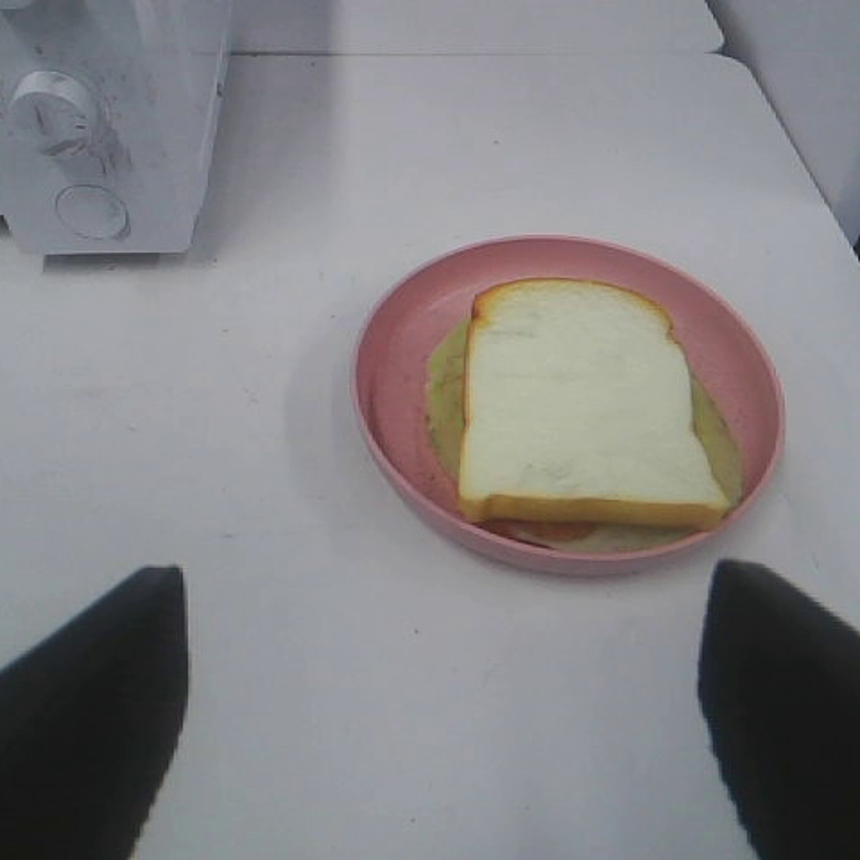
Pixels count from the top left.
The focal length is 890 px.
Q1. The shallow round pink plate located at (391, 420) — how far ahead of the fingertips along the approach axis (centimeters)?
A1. 31.0 centimeters

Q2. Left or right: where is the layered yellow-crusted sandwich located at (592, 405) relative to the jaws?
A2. right

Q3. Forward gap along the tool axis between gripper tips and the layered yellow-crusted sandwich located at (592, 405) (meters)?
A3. 0.268 meters

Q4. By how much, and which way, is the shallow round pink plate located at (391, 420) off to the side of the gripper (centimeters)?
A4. left by 2.1 centimeters

